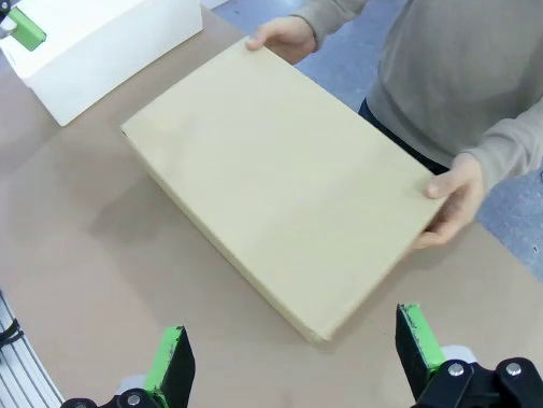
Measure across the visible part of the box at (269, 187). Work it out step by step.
Actual span ~ 22.7 cm
Edges: (214, 245), (348, 106)
Span in pixels = sqrt((348 - 214)**2 + (245 - 106)**2) = 193 px
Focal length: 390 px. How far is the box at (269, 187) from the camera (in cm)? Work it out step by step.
Depth = focal length * actual span / span in pixels = 390 * 22.7 / 193 = 45.9 cm
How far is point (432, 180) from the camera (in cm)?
41.3
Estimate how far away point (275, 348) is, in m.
0.451
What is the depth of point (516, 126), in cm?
43.2
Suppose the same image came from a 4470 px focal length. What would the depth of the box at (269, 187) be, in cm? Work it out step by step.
Depth = focal length * actual span / span in pixels = 4470 * 22.7 / 193 = 525.7 cm
